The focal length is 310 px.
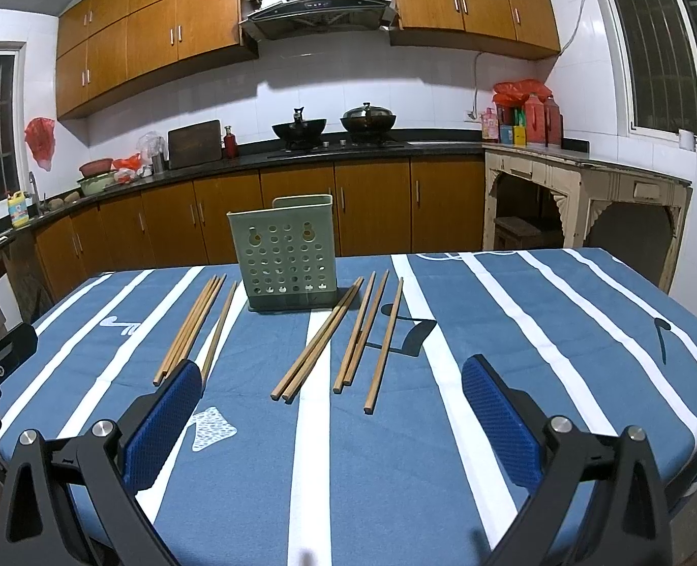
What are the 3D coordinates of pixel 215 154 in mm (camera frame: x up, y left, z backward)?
(877, 909, -1886)

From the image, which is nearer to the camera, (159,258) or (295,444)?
(295,444)

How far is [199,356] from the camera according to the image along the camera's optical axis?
34.2cm

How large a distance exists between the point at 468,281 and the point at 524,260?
163 mm

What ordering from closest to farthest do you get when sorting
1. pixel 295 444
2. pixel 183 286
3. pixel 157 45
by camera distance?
pixel 295 444, pixel 183 286, pixel 157 45

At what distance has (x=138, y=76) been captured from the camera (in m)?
1.335

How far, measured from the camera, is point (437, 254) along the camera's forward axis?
0.580 metres

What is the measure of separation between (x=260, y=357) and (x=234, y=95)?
2.092 m

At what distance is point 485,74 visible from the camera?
170.7cm

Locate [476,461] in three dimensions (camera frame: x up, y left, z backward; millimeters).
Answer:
(-143, -103, -206)

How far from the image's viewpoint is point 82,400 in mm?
251

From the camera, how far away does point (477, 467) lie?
0.201 meters

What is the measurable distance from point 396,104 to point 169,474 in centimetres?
217.0

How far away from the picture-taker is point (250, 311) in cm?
43.5

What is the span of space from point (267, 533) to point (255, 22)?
2.014 metres

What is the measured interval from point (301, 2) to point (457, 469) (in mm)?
1921

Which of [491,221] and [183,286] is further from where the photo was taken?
[491,221]

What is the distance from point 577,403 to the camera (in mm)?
232

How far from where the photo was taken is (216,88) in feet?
5.695

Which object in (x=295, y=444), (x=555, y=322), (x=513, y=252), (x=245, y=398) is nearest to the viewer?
(x=295, y=444)

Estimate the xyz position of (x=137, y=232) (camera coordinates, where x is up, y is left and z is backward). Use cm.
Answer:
(30.0, 129.4, -159.2)

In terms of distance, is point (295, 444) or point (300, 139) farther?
point (300, 139)

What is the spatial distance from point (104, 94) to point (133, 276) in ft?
6.422
